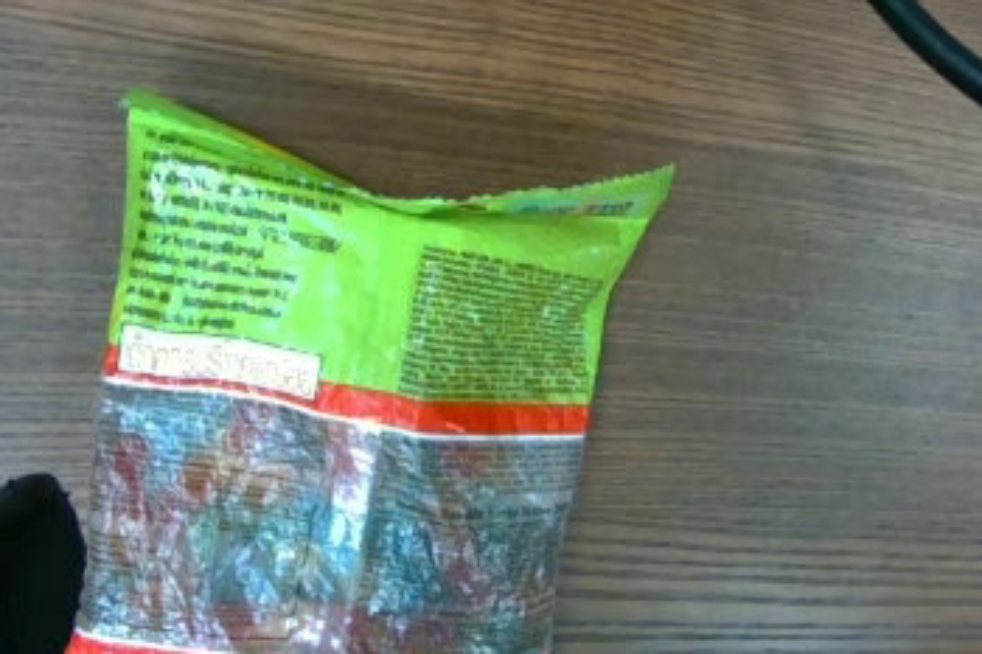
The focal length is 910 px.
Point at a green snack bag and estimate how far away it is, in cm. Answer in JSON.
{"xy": [352, 357], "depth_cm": 23.0}
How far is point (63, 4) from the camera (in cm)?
23.4
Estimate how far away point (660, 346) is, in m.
0.283
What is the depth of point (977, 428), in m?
0.316
